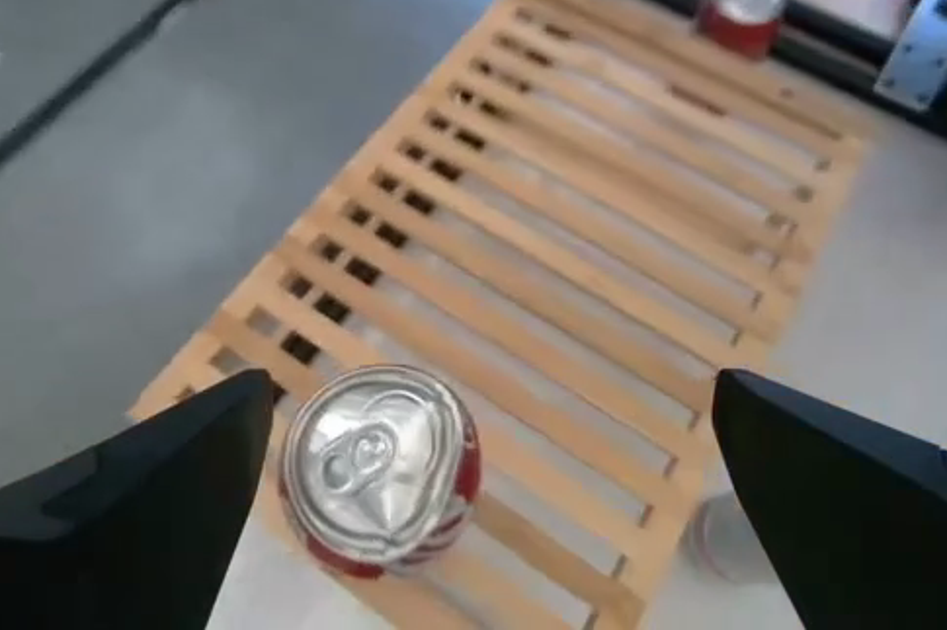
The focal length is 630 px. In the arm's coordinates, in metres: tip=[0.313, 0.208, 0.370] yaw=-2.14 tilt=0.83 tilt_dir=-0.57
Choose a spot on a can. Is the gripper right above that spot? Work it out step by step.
Can: pixel (379, 457)
Spot straight below the gripper: (462, 480)
Offset right in the image ≈ -0.023 m
Offset up in the image ≈ 0.004 m
Image right, in the arm's axes = (cos(yaw), sin(yaw)) = (cos(-2.14), sin(-2.14)) = (-0.539, -0.842)
Image up, in the arm's axes = (-sin(yaw), cos(yaw)) = (0.842, -0.539)
Move = offset right × image right + offset up × image up = -0.023 × (-0.539, -0.842) + 0.004 × (0.842, -0.539) = (0.016, 0.017) m
New position = tip + move = (0.313, 0.208) + (0.016, 0.017) = (0.329, 0.225) m
Distance to move = √(0.016² + 0.017²) = 0.023 m
Lined up (within 0.02 m)? 0.023 ≥ 0.02, so no
